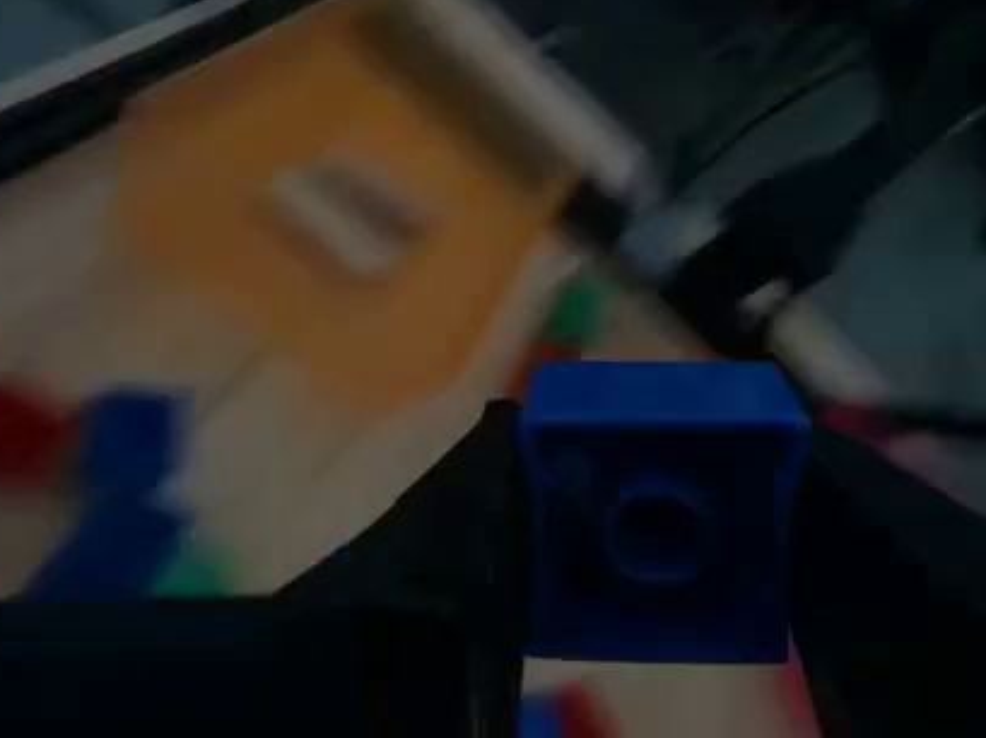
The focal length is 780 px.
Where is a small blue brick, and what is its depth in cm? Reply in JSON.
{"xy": [133, 420], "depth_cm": 30.0}
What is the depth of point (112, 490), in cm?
28.2
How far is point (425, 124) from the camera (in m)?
0.57
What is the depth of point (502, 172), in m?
0.58
